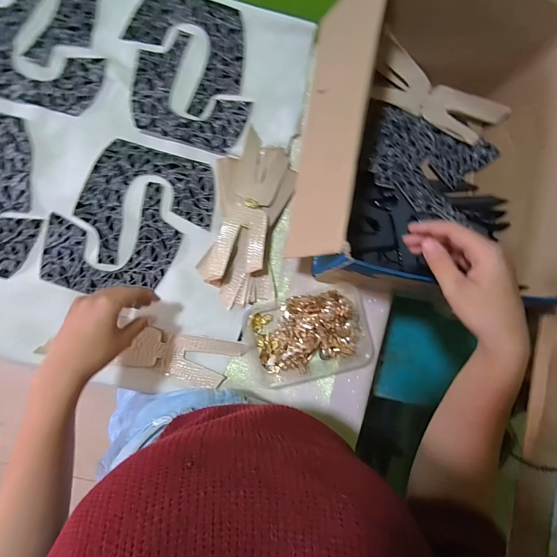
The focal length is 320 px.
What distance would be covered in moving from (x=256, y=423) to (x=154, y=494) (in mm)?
100

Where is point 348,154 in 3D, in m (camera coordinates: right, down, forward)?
(0.074, -0.131, 0.341)

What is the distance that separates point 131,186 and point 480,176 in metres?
0.54

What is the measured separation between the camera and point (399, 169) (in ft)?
1.56

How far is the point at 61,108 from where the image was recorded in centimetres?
47.5

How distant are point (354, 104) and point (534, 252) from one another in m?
0.29

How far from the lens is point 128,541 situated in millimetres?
161

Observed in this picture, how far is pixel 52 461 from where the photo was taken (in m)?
0.30

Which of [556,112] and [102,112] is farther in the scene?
[102,112]

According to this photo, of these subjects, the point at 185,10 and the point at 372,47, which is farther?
the point at 185,10

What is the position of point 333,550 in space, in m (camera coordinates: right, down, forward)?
(0.029, 0.144, 0.172)

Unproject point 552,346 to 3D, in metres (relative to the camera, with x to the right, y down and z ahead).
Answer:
(0.342, 0.085, 0.405)

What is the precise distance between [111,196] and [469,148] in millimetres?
558

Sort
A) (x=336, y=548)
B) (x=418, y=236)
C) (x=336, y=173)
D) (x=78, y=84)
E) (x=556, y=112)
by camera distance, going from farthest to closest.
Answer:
1. (x=78, y=84)
2. (x=556, y=112)
3. (x=336, y=173)
4. (x=418, y=236)
5. (x=336, y=548)

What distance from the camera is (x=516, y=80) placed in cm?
47.1

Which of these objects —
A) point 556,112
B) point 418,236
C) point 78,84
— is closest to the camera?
point 418,236

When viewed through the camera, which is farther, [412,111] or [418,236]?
[412,111]

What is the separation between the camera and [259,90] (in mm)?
523

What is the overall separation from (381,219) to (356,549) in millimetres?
391

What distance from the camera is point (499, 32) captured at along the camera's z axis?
42.6 cm

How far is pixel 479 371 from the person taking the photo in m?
0.29

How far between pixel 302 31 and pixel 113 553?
2.146ft

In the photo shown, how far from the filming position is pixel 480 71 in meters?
0.49
